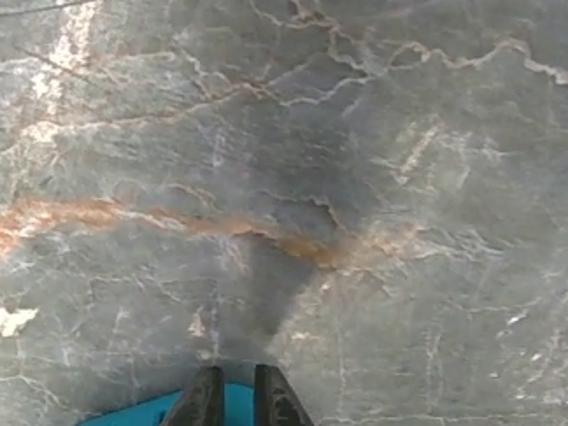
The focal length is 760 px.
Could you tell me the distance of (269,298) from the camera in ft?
0.50

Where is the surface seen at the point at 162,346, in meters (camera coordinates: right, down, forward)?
(-0.026, 0.028, 0.157)

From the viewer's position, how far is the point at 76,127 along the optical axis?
0.439 ft

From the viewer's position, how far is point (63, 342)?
15.7cm

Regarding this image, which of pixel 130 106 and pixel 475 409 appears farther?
pixel 475 409

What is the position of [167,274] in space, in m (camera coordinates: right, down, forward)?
(-0.023, 0.012, 0.148)

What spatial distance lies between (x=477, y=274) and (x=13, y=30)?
9.5 centimetres

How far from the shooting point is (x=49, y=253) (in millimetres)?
146

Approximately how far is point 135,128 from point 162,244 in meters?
0.02

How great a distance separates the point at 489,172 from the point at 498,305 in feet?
0.10

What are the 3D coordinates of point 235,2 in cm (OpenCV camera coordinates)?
(-0.8, -3.3, 12.4)

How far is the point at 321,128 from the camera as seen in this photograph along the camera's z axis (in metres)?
0.13

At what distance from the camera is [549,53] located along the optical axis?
0.13 meters

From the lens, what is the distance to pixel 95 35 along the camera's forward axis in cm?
12.6

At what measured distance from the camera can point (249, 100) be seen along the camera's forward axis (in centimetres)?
13.2

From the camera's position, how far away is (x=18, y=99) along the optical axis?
0.430 feet

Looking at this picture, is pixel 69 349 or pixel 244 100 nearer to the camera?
pixel 244 100

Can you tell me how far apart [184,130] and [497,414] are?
9.3cm

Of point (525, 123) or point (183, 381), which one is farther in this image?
point (183, 381)

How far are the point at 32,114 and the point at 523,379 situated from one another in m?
0.11
